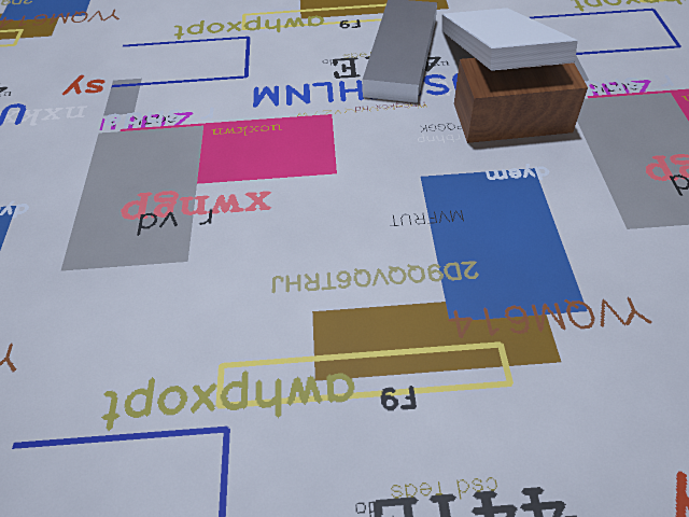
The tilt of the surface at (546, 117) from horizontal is 90°.
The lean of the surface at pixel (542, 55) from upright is 22°.
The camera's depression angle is 52°.
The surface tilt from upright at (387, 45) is 90°.
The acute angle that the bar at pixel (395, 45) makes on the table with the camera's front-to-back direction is 15°.
